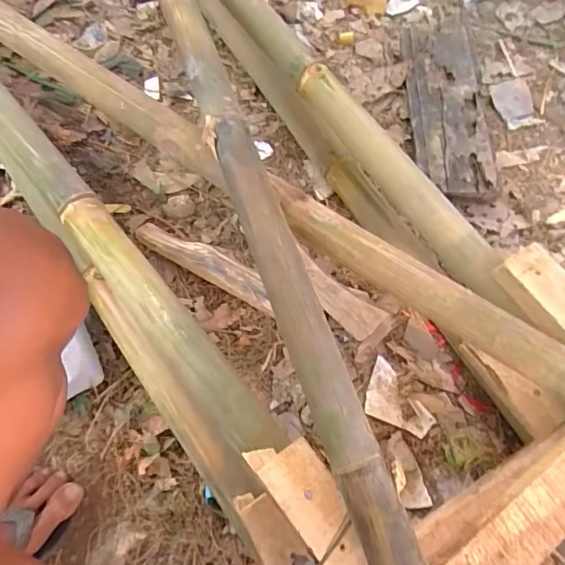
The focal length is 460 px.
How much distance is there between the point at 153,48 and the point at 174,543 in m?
0.85

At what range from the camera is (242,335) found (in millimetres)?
673

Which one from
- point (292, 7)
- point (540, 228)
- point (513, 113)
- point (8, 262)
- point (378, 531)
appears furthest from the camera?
point (292, 7)

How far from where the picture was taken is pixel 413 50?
829 millimetres

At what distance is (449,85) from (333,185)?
0.939ft

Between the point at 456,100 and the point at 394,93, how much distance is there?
0.384 feet

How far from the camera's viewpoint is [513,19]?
0.93 meters

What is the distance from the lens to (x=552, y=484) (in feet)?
1.50

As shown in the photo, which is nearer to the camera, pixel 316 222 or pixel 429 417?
pixel 316 222

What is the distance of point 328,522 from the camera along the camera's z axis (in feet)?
1.42

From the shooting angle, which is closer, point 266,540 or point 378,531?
point 378,531

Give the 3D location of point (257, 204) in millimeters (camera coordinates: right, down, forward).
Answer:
(-27, -85, 504)

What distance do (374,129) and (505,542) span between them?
0.51m

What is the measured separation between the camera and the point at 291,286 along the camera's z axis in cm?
47.0

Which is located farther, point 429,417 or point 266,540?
point 429,417

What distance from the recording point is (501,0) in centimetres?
94.9

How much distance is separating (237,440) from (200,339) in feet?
0.40

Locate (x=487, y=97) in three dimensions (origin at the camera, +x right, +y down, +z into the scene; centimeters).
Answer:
(38.0, -34.2, 85.0)

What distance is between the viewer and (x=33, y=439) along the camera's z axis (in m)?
0.29

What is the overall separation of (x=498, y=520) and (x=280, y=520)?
0.22m

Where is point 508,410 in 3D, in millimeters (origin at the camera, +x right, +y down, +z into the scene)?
(291, 165, 602)

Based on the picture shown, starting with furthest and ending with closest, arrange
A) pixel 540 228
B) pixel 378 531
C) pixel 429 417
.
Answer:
1. pixel 540 228
2. pixel 429 417
3. pixel 378 531

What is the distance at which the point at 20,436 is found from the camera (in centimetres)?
28.3
